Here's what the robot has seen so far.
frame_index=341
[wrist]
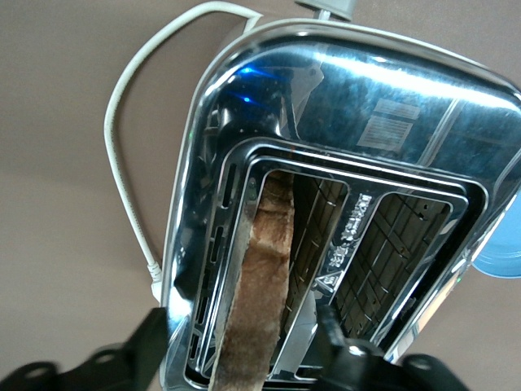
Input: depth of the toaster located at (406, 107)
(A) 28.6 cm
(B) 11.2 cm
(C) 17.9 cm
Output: B
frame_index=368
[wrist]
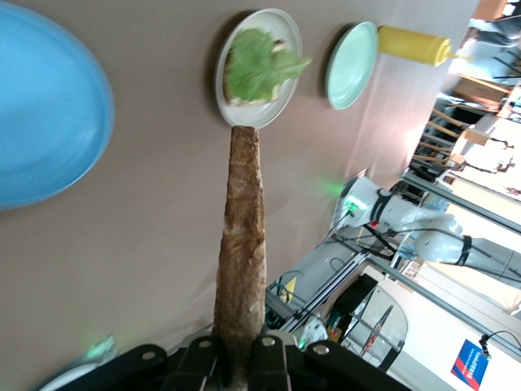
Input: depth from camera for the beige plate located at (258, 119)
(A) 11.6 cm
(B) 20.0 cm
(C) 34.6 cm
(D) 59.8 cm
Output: D
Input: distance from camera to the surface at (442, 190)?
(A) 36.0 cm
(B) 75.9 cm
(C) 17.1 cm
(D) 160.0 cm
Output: D
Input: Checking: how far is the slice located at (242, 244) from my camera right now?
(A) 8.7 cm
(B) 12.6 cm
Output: B
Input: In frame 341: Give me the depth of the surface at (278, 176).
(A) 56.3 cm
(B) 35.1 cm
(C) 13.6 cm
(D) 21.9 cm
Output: C
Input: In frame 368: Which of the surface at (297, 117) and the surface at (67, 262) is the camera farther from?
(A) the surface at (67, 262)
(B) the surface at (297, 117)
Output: B
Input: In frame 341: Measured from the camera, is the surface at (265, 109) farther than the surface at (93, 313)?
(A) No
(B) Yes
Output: A
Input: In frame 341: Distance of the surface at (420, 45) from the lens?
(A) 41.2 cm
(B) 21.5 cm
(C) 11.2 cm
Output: C
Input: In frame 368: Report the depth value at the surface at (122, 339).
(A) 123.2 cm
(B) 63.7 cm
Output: B
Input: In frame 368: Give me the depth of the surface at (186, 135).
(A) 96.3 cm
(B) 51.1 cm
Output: B
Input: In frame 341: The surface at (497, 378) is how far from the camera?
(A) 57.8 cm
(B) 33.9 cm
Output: A
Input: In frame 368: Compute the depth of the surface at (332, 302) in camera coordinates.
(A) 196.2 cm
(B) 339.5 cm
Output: A
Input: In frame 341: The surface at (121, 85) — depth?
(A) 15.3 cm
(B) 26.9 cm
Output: B
